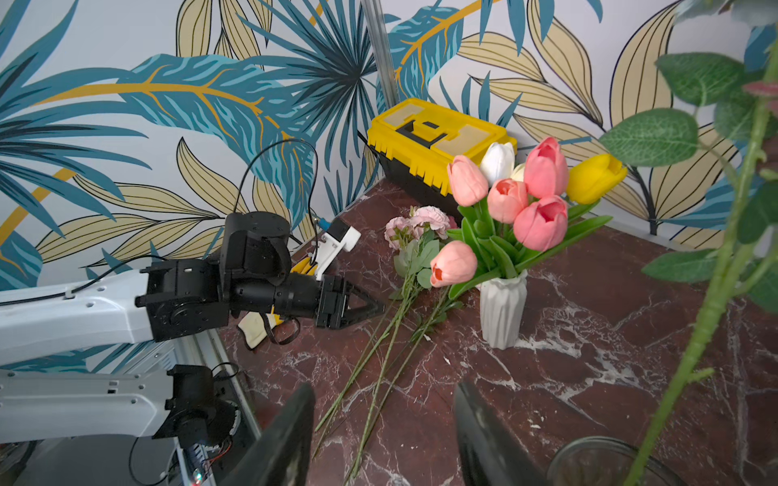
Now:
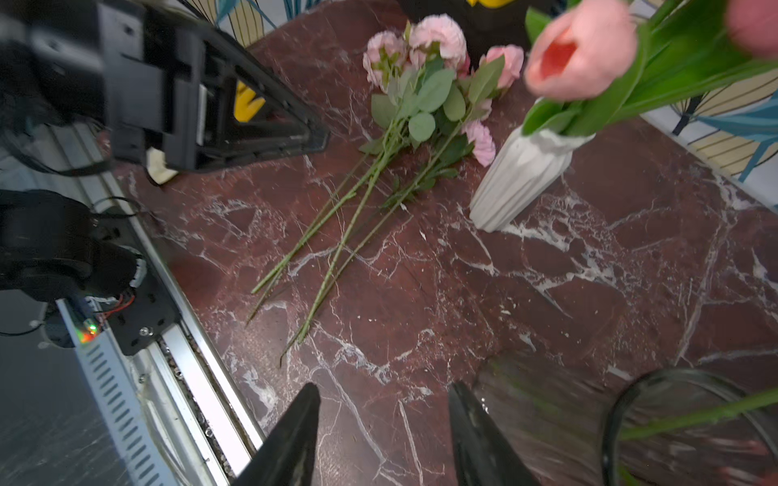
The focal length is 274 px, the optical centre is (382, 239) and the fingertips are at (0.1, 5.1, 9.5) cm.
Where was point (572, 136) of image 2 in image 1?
[510, 278]
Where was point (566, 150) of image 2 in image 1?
[513, 285]
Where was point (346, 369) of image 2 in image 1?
out of view
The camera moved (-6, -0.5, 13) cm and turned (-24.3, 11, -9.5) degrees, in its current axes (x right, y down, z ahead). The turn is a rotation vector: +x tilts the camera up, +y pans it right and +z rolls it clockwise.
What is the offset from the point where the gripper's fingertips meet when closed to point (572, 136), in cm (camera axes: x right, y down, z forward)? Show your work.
Match in image 1: (510, 278)
Lens distortion: small
With the camera's turn undone = (510, 278) rotated by (24.3, -11, 9.5) degrees = (453, 177)
Parallax in x = 453 - 572 = -119 px
Pixels from centre = 453 - 382 = 71 px
Depth = (focal length · move right - pixels from centre · move ahead) / parallax = (274 · (-6) - 71 · 13) / (-119) = (-1644 - 923) / (-119) = -2567 / (-119) = 21.6 cm
Right of the camera ≈ 15.1 cm
Down from the camera ≈ -7.6 cm
Offset = (right, down, depth) - fingertips = (15.1, -7.6, 21.6) - (0.1, 5.1, 9.5) = (15.0, -12.7, 12.1) cm
Would the fingertips close on that exact spot? no
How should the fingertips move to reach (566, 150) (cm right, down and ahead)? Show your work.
Match in image 1: (513, 285)
Lens distortion: small
With the camera's turn undone = (513, 285) rotated by (24.3, -11, 9.5) degrees = (454, 184)
Parallax in x = 454 - 566 = -112 px
Pixels from centre = 454 - 382 = 72 px
Depth = (focal length · move right - pixels from centre · move ahead) / parallax = (274 · (-6) - 72 · 13) / (-112) = (-1644 - 936) / (-112) = -2580 / (-112) = 23.0 cm
Right of the camera ≈ 15.5 cm
Down from the camera ≈ -7.0 cm
Offset = (right, down, depth) - fingertips = (15.5, -7.0, 23.0) - (0.1, 5.1, 9.5) = (15.4, -12.1, 13.5) cm
Would the fingertips close on that exact spot? no
